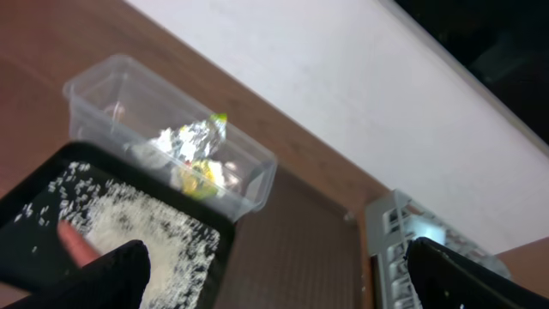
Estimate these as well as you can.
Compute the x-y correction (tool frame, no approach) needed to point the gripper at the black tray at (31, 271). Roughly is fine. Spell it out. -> left by two hundred seventy-five millimetres / down by one hundred eighty-one millimetres
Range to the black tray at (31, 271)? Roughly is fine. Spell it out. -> three hundred nine millimetres
